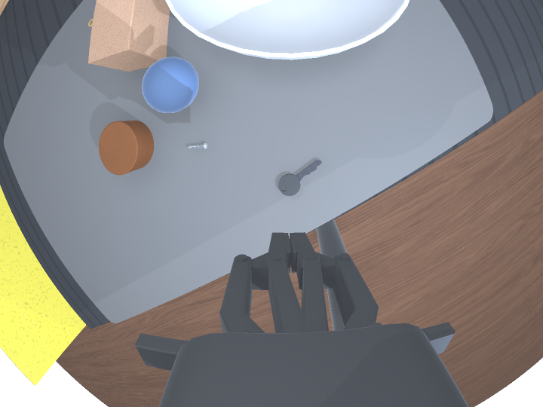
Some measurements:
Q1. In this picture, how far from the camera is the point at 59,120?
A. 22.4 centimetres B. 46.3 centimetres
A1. A.

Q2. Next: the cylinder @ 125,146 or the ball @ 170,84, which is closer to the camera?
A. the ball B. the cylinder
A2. A.

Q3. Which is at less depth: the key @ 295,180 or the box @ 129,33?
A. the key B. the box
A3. B.

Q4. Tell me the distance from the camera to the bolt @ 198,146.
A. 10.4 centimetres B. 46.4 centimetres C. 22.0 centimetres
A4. C.

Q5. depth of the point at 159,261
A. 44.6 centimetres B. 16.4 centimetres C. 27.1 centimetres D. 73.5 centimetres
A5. C.

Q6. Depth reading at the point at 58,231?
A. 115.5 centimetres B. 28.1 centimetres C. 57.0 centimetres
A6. B.

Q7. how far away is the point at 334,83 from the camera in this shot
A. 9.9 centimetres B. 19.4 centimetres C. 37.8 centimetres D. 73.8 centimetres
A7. B.

